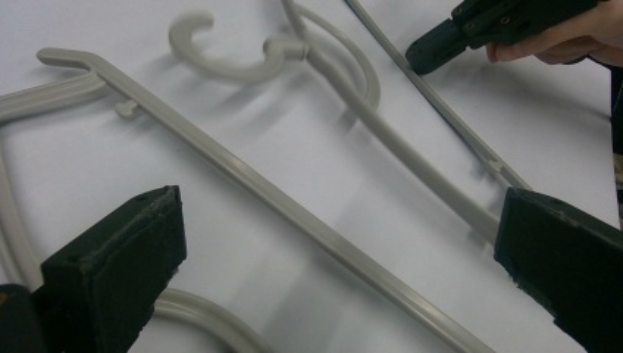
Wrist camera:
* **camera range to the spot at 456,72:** 286 millimetres.
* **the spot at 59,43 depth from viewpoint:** 195 millimetres.
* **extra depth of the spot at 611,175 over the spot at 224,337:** 130 millimetres.
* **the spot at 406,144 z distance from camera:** 217 millimetres.
